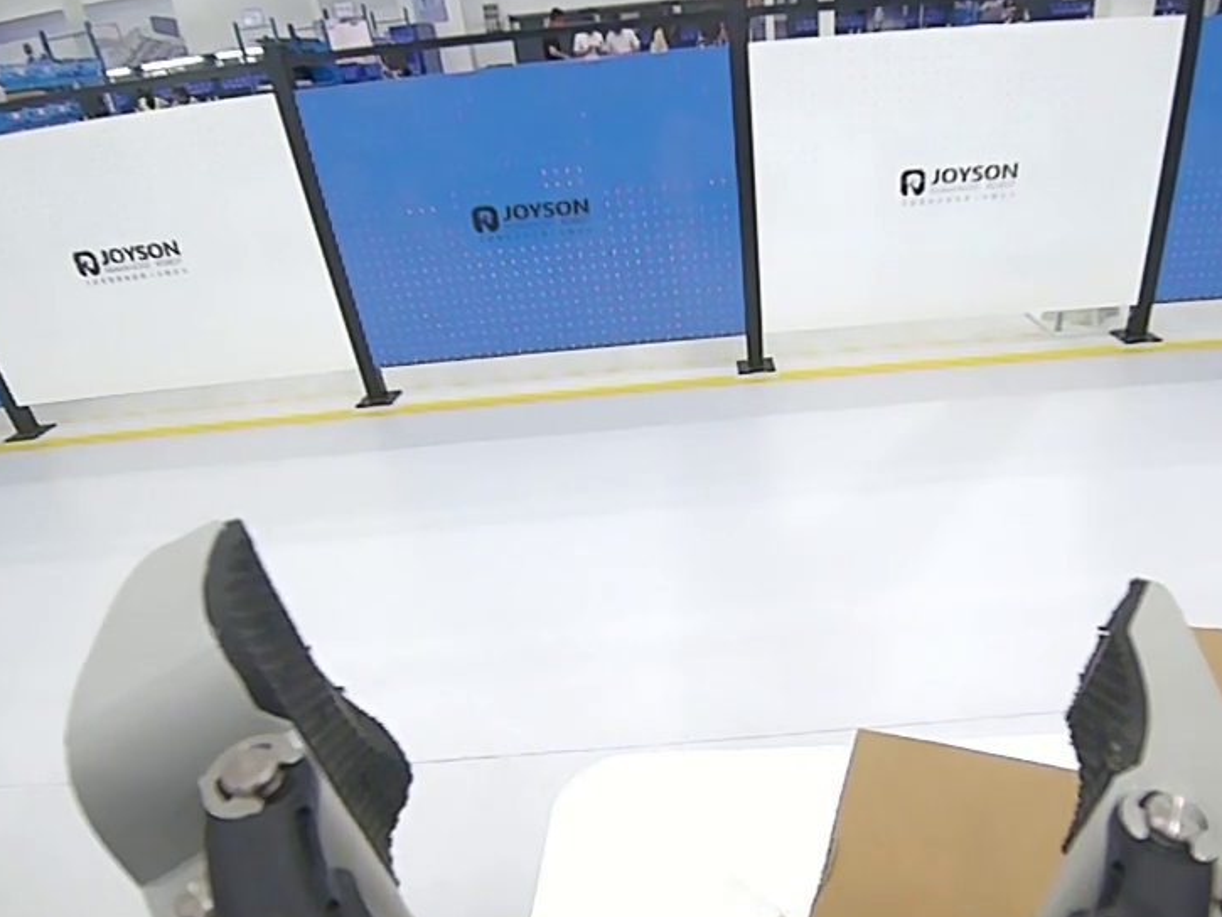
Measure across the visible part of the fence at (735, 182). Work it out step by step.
Actual span ≈ 112.3 cm
Edge pixels: (722, 6), (749, 371)
Apparent span = √((749 - 722)² + (371 - 6)²) = 366 px
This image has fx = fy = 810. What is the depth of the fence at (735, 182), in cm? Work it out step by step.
Depth = focal length · actual span / apparent span = 810 · 112.3 / 366 = 248.5 cm
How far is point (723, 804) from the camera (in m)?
0.53
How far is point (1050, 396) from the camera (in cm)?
255.4
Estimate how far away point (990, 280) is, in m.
2.81
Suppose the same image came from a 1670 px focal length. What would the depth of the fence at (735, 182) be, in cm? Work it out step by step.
Depth = focal length · actual span / apparent span = 1670 · 112.3 / 366 = 512.4 cm
